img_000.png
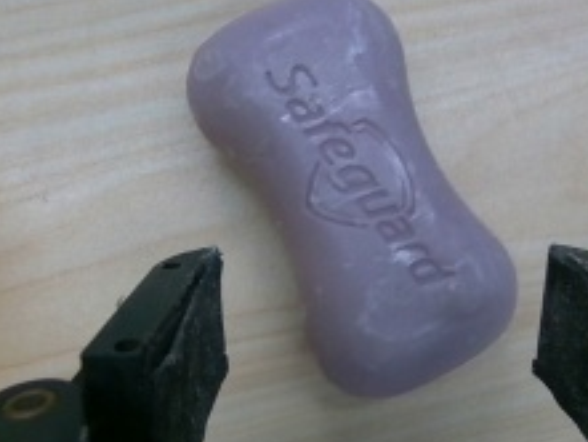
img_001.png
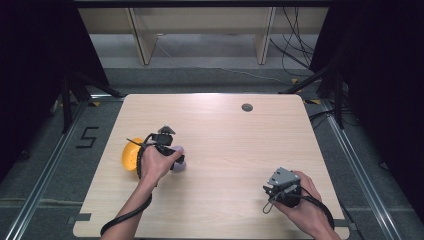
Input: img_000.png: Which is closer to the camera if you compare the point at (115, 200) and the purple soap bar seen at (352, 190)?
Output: the purple soap bar seen at (352, 190)
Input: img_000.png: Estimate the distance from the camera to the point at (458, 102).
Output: 6 inches
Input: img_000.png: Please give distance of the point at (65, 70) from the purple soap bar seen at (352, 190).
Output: 3 inches
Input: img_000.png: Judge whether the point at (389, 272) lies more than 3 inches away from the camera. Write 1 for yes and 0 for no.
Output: 1
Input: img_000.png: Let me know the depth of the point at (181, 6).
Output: 6 inches
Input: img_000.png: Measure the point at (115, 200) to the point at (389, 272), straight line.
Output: 3 inches
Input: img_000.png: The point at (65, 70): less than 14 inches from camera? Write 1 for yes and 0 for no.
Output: 1
